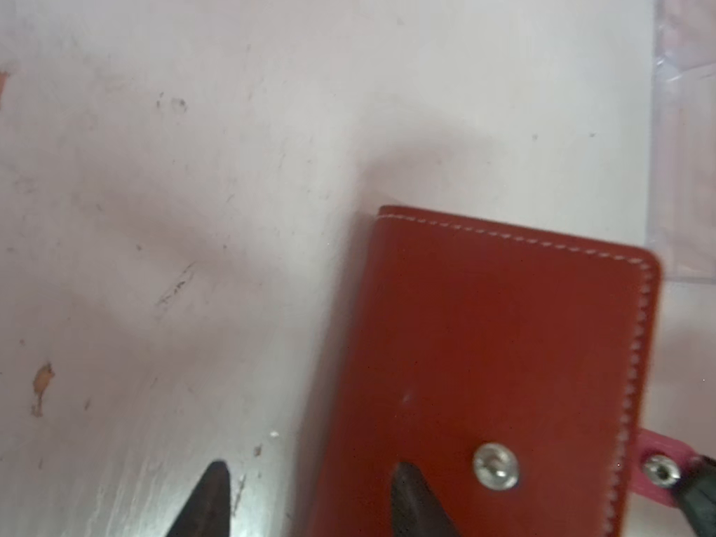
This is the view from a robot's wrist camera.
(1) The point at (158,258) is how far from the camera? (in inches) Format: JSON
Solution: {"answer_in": 4.5}
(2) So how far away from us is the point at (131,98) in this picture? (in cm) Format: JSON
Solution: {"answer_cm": 10.9}
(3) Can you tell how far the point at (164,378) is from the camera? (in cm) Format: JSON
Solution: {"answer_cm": 11.6}
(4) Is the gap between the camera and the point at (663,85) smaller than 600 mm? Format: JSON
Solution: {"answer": true}
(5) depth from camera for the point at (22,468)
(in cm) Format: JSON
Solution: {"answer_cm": 10.1}
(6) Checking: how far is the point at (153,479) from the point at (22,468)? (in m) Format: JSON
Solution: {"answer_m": 0.029}
